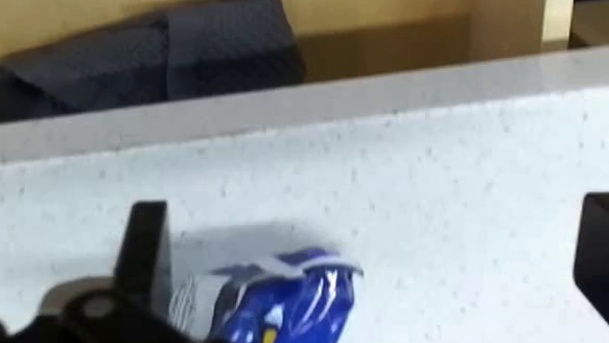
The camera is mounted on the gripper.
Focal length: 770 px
Q1. Distance of the crumpled blue snack bag seen at [293, 316] from the lens, in millimetres? Roughly is fine. Tell me briefly.
A1. Maybe 301 mm.

Q2. How far from the camera would you say the folded dark grey cloth seen at [172, 49] is, in millimetres? Roughly is fine. Tell me briefly.
A2. It's 381 mm away.

Q3. Work out how far point [498, 150] is from the camera's viewpoint. [millimetres] Roughly is fine. Tell me briefly.
A3. Its depth is about 302 mm.

Q4. For this image, determine the depth of point [282, 123]. [millimetres] Roughly is fine. Tell me briefly.
A4. Somewhere near 285 mm.

Q5. Estimate the camera's range to point [164, 153]. [millimetres] Roughly is fine. Tell me briefly.
A5. The depth is 280 mm.

Q6. Find the depth of point [106, 246]. [millimetres] Roughly is fine. Tell me briefly.
A6. Close to 297 mm.

